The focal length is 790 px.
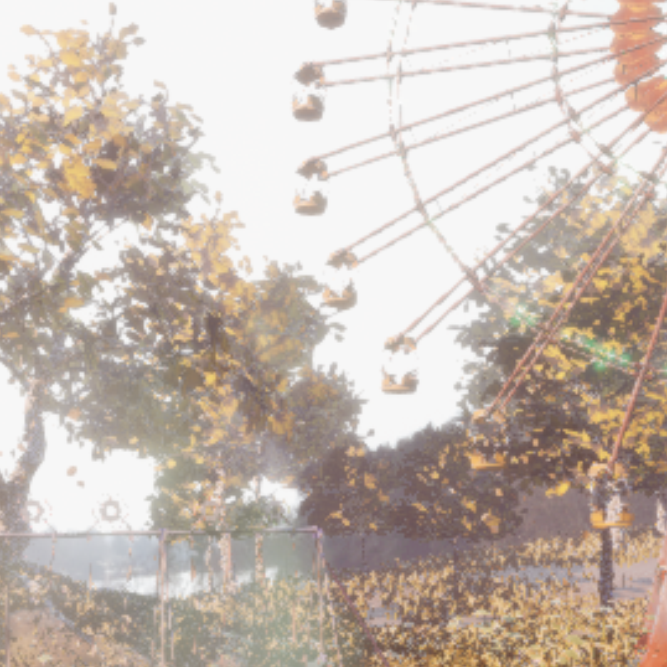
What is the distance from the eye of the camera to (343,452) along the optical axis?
222 feet

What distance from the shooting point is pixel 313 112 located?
4386 cm

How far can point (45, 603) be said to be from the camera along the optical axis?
32.5 m

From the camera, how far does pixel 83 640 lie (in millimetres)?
29685

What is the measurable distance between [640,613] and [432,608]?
11.8 meters

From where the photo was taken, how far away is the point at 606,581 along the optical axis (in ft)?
148

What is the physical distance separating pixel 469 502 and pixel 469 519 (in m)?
2.06

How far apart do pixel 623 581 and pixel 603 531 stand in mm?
9814

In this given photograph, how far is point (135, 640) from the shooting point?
103 ft

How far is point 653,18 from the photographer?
38.2m

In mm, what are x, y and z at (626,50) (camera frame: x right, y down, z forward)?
(12941, -12497, 38219)

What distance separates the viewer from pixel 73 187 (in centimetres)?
4076

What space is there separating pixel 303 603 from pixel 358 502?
989 cm

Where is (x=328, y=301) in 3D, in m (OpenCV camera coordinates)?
(-0.44, -1.42, 40.27)

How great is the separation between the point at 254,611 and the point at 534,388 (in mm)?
26104

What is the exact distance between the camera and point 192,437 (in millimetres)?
58507

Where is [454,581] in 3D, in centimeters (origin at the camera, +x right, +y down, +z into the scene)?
(810, 1724, 5410)

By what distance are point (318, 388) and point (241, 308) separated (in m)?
11.6
